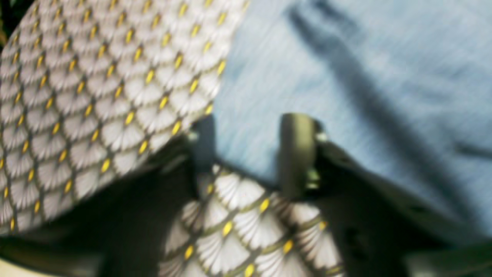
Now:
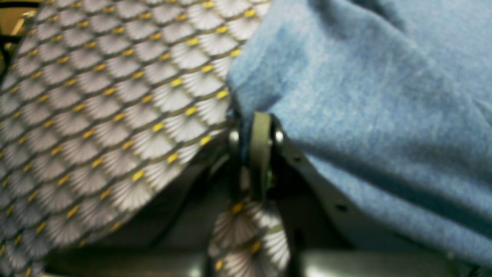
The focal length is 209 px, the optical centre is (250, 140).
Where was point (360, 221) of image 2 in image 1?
on the gripper
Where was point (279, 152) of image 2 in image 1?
on the gripper
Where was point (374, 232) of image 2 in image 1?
on the gripper
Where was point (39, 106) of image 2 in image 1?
out of view
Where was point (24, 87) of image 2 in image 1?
out of view
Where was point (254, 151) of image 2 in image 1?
moved
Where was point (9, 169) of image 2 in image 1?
out of view
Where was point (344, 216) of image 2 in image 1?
on the gripper
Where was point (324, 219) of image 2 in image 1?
on the gripper
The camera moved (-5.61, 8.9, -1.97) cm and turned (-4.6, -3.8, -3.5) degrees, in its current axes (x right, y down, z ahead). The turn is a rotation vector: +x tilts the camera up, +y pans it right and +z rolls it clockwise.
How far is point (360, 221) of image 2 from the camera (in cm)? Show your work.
Match in image 1: it moves with the camera, so can't triangulate
Estimated depth ≈ 5.8 cm
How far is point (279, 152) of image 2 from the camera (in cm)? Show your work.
Match in image 1: it moves with the camera, so can't triangulate
Estimated depth ≈ 9.3 cm
